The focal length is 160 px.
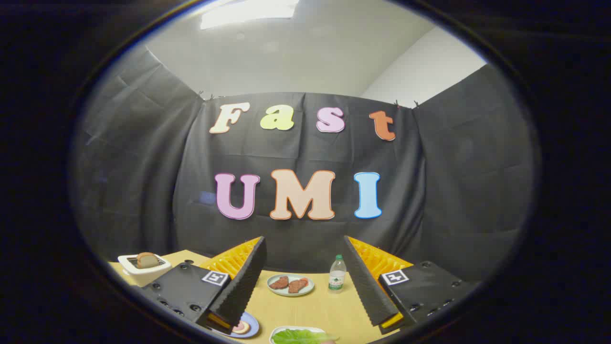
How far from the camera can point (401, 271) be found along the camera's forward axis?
0.209 feet

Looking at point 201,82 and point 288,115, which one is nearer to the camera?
point 288,115

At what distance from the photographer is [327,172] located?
87.0cm

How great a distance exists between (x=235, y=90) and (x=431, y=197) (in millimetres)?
2851

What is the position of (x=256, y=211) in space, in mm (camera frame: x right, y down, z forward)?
(-298, 217, 822)

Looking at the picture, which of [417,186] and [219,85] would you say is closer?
[417,186]

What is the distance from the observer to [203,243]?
2.433 feet

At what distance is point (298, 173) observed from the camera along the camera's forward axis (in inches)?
34.30

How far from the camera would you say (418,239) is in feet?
2.537

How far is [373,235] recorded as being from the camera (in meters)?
0.784

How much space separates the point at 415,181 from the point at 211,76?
112.23 inches

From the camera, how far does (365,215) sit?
0.817 metres

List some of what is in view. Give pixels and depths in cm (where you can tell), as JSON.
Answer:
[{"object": "wooden table", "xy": [329, 311]}, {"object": "white tray", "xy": [281, 329]}, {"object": "light plate", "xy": [274, 290], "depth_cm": 45.9}, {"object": "white toaster", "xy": [143, 270]}, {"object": "small water bottle", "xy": [337, 274]}, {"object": "leafy greens", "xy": [300, 336]}]

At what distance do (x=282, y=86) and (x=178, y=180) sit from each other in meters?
2.060

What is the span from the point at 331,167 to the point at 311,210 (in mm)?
300

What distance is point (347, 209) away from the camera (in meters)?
0.840

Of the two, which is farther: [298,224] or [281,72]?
[281,72]

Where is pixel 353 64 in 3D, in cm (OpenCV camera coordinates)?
(60.3, -180.8, 153.9)
